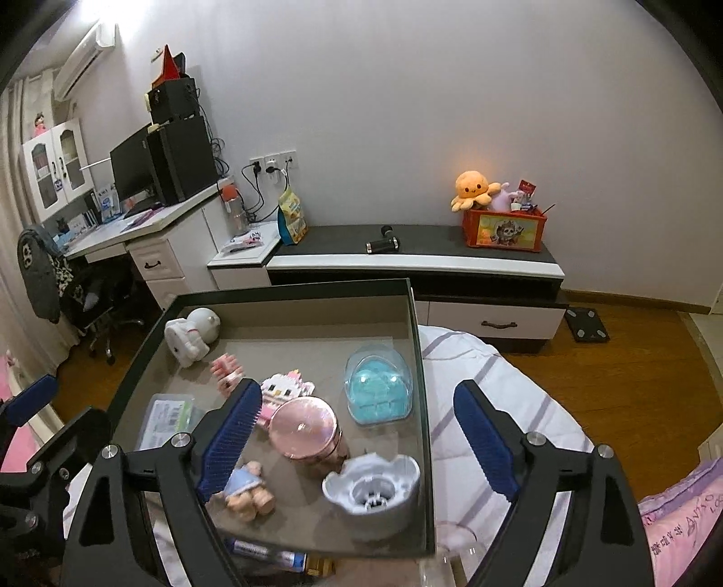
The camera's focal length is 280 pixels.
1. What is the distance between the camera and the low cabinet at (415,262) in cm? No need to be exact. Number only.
96
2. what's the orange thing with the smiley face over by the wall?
It's an octopus-like plush toy.
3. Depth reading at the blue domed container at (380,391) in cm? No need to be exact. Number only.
23
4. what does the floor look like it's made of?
brown wood or wood-look boards
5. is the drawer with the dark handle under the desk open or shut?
shut
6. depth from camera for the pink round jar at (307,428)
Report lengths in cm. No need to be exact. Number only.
16
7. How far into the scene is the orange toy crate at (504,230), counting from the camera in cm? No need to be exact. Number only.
93
